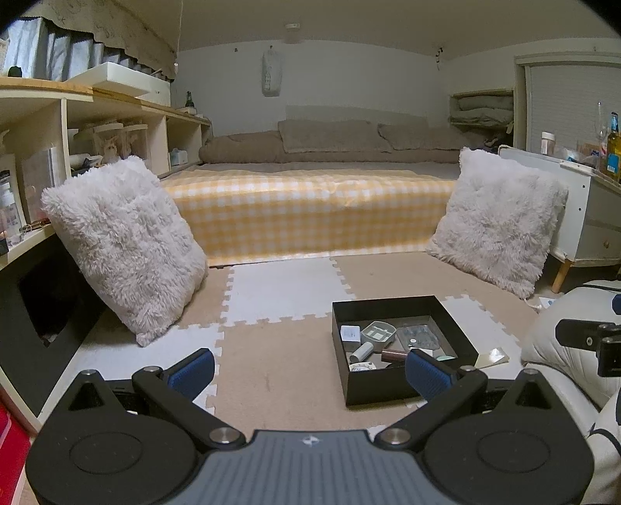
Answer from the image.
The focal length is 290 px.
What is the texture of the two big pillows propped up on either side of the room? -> They have a shaggy, fluffy texture like long fur.
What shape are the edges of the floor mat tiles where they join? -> The edges are shaped like interlocking jigsaw teeth.
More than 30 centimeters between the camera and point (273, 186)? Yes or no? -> Yes.
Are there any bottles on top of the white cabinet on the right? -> Yes, there are bottles standing on top of it.
